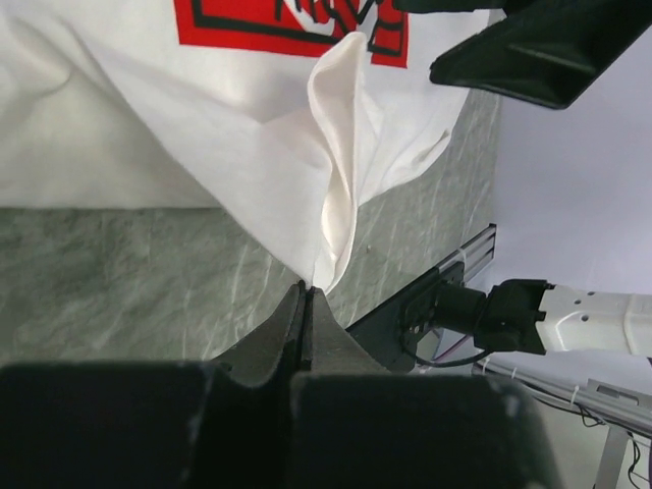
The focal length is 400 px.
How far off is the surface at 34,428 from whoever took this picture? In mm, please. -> 31 mm
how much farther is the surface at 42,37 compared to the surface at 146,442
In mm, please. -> 129 mm
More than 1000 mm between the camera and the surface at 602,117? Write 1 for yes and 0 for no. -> 0
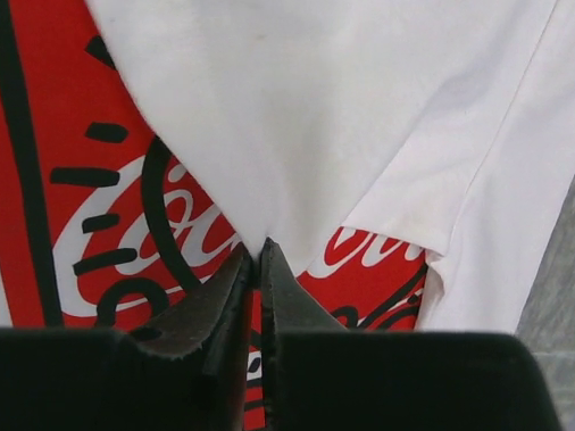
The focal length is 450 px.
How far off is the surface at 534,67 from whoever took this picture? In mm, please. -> 195 mm
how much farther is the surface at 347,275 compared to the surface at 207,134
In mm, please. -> 71 mm
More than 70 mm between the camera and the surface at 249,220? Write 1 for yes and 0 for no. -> 1
